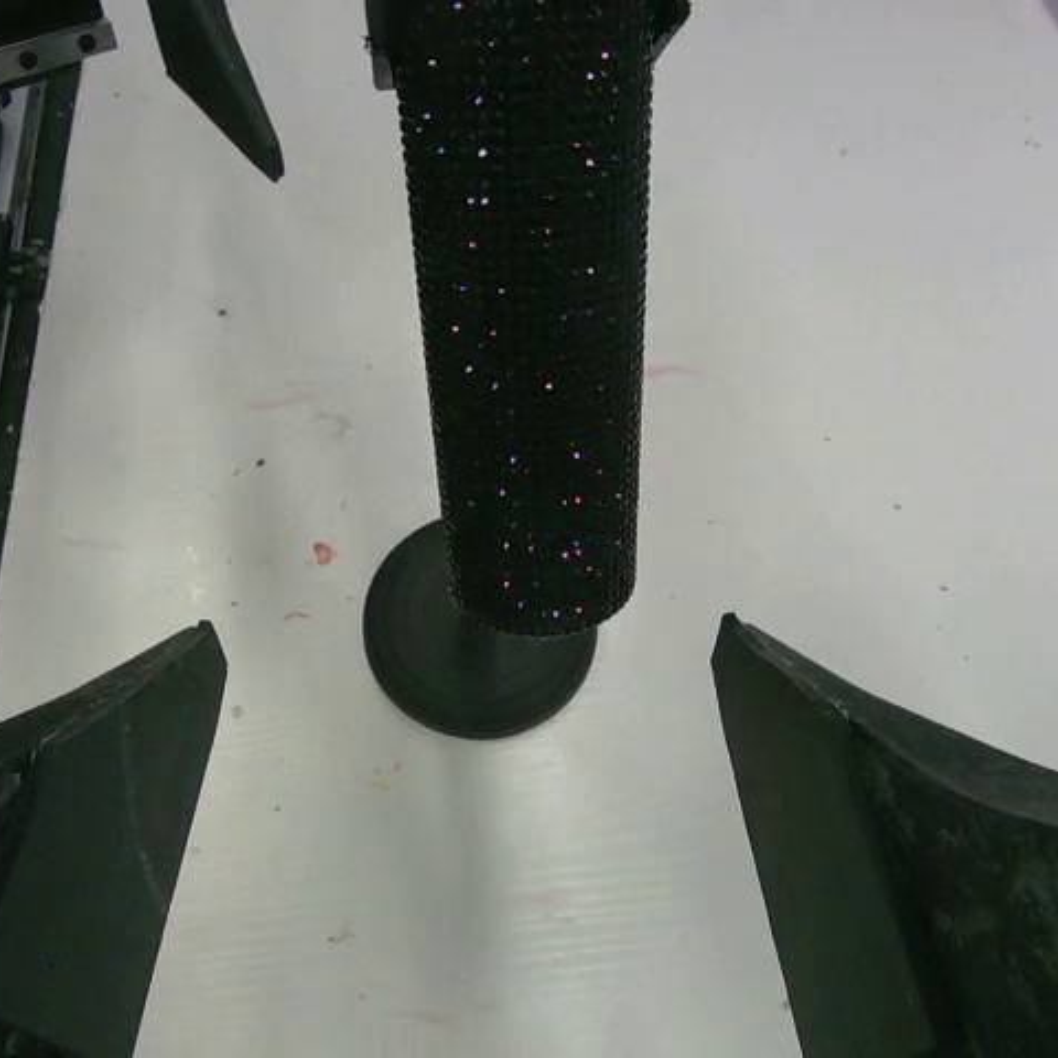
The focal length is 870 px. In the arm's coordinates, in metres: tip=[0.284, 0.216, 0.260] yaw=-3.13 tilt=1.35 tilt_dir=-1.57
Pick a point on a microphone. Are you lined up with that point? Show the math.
Microphone: pixel (523, 93)
Where the gripper would land if it went straight down: (460, 847)
Error right in the image: about 0.007 m
Error up in the image: about 0.054 m
Image right, in the arm's axes = (cos(yaw), sin(yaw)) = (cos(-3.13), sin(-3.13)) = (-1.000, -0.012)
Image up, in the arm's axes = (-sin(yaw), cos(yaw)) = (0.012, -1.000)
Move = error right * image right + error up * image up = 0.007 * (-1.000, -0.012) + 0.054 * (0.012, -1.000) = (-0.006, -0.054) m
Goal = tip + move = (0.284, 0.216) + (-0.006, -0.054) = (0.278, 0.162) m
Distance to move = sqrt((-0.006)^2 + (-0.054)^2) = 0.054 m
Lined up (within 0.02 m)? 0.054 >= 0.02, so no
